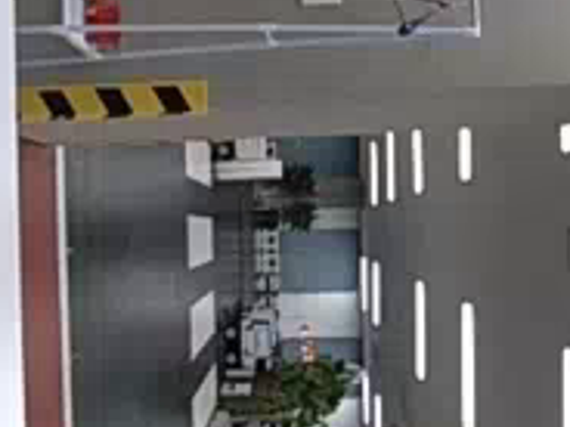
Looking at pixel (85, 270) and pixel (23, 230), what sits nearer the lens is pixel (23, 230).
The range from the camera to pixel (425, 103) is 2.30 m.
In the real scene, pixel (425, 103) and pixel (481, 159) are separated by 3.92 m, point to point.
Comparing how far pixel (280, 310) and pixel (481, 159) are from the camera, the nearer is pixel (481, 159).
